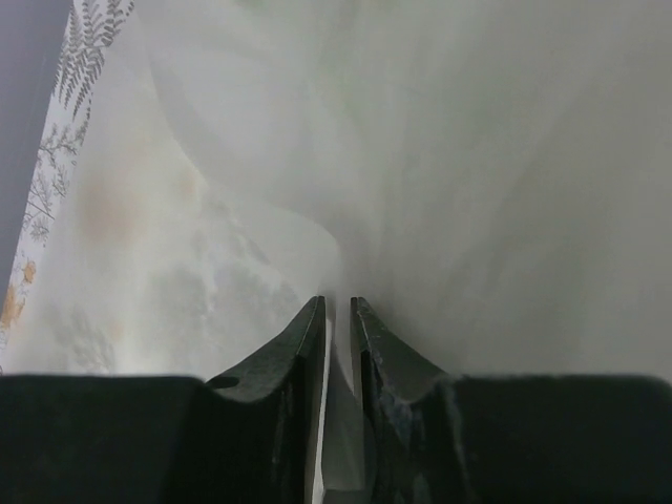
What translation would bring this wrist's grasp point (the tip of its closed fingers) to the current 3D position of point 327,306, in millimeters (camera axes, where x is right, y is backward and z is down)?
(-3, -11, 0)

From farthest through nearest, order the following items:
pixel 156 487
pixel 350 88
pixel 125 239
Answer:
pixel 125 239, pixel 350 88, pixel 156 487

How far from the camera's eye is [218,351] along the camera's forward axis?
0.632 feet

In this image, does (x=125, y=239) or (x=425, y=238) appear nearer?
(x=425, y=238)

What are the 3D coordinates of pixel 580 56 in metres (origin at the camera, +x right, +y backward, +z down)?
(0.069, -0.117, -0.058)

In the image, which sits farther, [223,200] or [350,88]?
[223,200]

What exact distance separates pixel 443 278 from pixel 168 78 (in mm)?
188

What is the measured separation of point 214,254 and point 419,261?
4.12 inches

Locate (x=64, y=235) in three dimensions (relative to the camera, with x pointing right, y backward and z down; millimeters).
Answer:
(-195, -289, -15)

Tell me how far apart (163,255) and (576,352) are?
0.195 metres

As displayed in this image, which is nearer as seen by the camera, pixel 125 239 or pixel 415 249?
pixel 415 249

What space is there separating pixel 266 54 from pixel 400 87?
7.3 cm

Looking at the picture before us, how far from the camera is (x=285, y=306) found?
172 millimetres

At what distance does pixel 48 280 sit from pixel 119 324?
0.338 feet

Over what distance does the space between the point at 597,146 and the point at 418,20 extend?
0.076m

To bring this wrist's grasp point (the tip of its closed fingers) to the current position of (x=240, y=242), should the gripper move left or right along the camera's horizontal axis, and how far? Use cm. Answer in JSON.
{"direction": "left", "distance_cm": 4.4}

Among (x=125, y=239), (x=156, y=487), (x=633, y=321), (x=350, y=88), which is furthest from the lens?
(x=125, y=239)

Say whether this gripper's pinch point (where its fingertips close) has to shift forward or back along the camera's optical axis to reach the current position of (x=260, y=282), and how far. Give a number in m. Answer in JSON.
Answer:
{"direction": "forward", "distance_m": 0.031}

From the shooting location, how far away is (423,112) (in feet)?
0.464

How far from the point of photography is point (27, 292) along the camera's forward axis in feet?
1.049

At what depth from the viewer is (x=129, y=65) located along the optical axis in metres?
0.250

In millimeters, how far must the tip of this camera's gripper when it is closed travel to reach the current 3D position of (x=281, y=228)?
47

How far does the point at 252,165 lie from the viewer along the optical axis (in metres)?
0.187

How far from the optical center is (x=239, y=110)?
0.192 meters

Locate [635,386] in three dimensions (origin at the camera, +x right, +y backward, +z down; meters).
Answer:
(0.024, -0.033, 0.011)

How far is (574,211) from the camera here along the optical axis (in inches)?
4.54

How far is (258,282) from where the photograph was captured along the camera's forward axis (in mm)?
181
